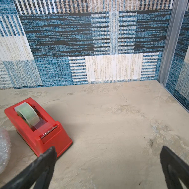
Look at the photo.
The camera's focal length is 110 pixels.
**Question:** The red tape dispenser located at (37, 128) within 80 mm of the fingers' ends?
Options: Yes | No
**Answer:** No

